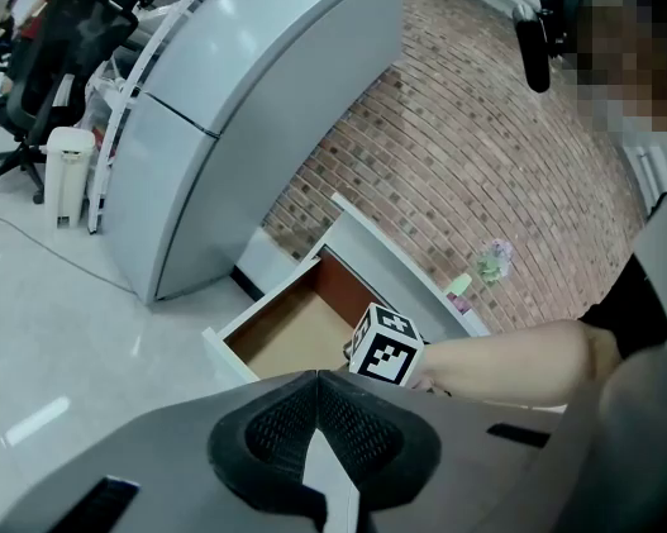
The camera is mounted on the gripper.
Report the depth value at the spot at 279,299. I need it in mm. Answer: Somewhere near 385 millimeters.
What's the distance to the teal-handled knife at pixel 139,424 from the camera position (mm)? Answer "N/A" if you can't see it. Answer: N/A
Does the photo show a grey cabinet? Answer: Yes
Please determine how far apart the spot at 379,128 and the spot at 244,143 are. I need it in mm. Answer: Somewhere around 685 millimeters.
